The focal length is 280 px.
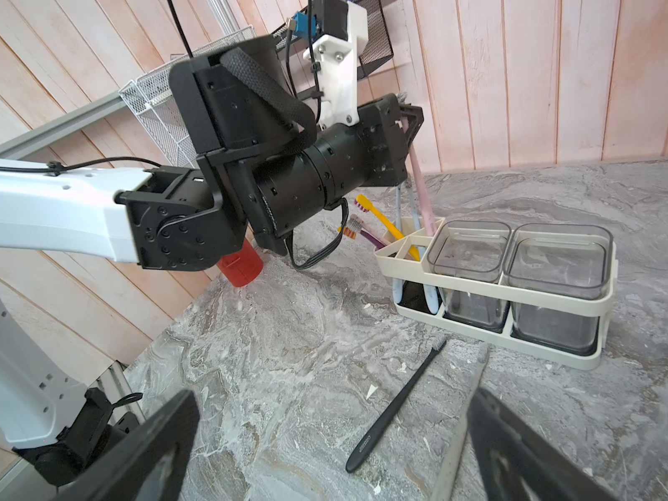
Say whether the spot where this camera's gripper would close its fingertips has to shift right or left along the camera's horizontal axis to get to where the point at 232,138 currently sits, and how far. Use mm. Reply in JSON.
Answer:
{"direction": "left", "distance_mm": 65}

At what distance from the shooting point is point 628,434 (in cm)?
24.3

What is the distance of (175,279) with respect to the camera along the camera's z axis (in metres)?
0.76

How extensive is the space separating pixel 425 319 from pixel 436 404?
10.7cm

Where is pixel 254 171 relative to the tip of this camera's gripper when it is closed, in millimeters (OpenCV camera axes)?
(-57, -102, 103)

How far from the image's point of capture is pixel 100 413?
0.40 m

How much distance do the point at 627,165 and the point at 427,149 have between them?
364 mm

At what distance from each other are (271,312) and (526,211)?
1.631 ft

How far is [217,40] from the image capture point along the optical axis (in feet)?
2.56

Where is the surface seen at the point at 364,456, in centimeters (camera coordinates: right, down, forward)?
(3.4, 21.3, 31.3)

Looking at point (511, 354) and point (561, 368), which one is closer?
point (561, 368)

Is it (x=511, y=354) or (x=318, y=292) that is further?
(x=318, y=292)

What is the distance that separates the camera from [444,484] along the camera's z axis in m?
0.27

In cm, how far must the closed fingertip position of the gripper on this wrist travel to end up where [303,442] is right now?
31.9

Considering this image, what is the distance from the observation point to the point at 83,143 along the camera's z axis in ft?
1.99

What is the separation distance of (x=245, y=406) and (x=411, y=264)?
0.33 metres

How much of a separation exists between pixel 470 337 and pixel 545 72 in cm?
44.4

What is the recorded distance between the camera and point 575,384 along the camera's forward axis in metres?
0.28

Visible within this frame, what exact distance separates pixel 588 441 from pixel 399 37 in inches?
26.47

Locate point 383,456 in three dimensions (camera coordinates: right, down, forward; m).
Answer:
(0.054, 0.211, 0.309)

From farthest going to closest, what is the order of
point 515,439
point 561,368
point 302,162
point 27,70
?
point 27,70 → point 561,368 → point 302,162 → point 515,439

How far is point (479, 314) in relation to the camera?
0.34 metres

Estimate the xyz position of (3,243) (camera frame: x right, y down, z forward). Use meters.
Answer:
(-0.254, -0.005, 0.215)

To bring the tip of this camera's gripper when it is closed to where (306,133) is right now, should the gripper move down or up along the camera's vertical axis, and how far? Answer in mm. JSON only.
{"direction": "up", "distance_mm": 129}

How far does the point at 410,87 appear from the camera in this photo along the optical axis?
63.1cm

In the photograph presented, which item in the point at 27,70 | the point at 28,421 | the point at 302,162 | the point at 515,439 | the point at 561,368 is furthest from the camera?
the point at 27,70

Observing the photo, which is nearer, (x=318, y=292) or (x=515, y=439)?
(x=515, y=439)
